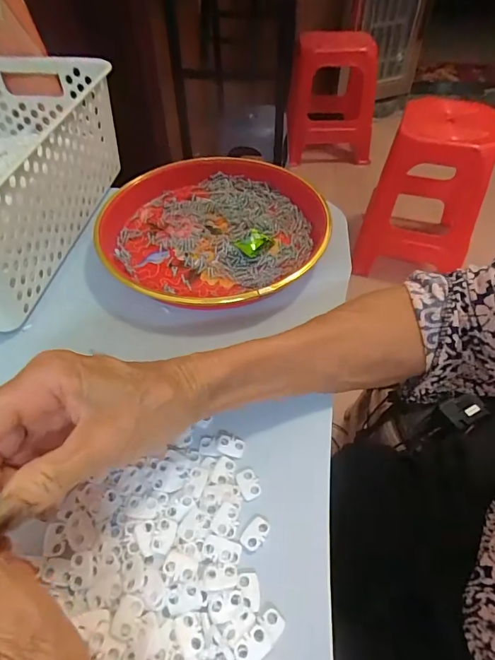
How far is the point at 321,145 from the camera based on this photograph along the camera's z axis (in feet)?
7.853

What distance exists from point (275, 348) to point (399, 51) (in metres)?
2.744

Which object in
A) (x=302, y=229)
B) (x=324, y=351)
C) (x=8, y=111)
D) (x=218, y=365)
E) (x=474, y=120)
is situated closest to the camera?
(x=218, y=365)

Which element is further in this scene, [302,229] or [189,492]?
[302,229]

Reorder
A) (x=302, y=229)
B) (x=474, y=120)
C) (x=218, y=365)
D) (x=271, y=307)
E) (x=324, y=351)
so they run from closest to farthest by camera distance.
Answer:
(x=218, y=365) < (x=324, y=351) < (x=271, y=307) < (x=302, y=229) < (x=474, y=120)

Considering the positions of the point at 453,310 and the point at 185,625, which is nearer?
the point at 185,625

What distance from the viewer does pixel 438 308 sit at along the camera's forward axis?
28.3 cm

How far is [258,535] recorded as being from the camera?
237 mm

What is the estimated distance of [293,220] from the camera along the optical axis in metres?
0.428

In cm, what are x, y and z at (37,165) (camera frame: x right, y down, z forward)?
(-17.0, -13.4, 33.0)

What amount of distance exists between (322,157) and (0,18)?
224.3 cm

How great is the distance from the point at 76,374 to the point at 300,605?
169 millimetres

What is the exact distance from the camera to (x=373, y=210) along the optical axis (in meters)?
1.602

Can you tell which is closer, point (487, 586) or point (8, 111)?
point (487, 586)

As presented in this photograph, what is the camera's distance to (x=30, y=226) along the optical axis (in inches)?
13.28

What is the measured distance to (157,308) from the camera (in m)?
0.356

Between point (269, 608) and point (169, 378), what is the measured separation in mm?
132

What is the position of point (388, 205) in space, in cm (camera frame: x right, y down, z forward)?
(54.7, -48.1, 157.9)

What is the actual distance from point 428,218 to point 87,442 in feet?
6.112

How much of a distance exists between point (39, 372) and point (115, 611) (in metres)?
0.131

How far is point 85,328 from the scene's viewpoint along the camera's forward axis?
354 mm

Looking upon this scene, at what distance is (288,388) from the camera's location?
0.876 ft

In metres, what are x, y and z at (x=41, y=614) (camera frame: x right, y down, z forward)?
(-0.073, 0.101, 0.145)
